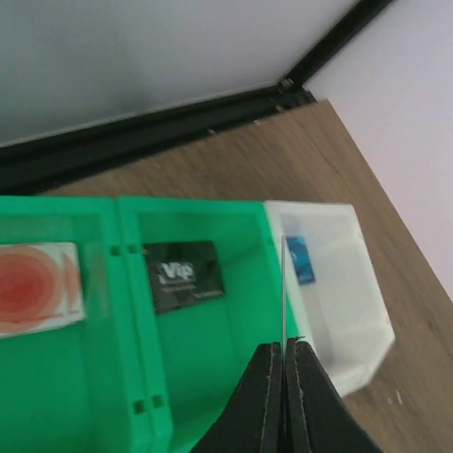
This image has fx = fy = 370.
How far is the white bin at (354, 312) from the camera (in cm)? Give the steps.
Real size ≈ 19.5 cm
Edge pixels: (304, 203), (364, 386)
Size in the image = √((364 - 304)² + (386 - 203)²) = 193 px
Distance = focal length × real size / size in the image = 370 × 19.5 / 193 = 37.4 cm
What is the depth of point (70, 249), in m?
0.250
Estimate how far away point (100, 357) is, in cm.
22.8
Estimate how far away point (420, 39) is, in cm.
49.1
